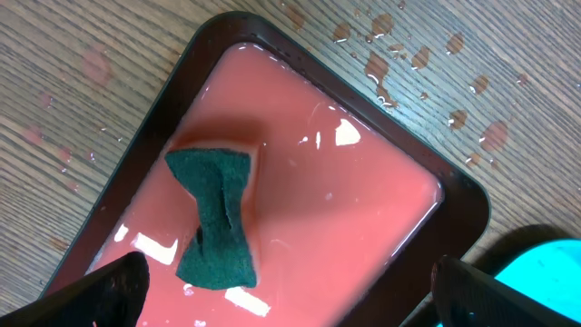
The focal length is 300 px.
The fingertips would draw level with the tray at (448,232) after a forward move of eight centimetres.
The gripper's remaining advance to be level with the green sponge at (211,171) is seven centimetres.
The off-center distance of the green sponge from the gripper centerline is four centimetres to the left.
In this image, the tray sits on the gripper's right.
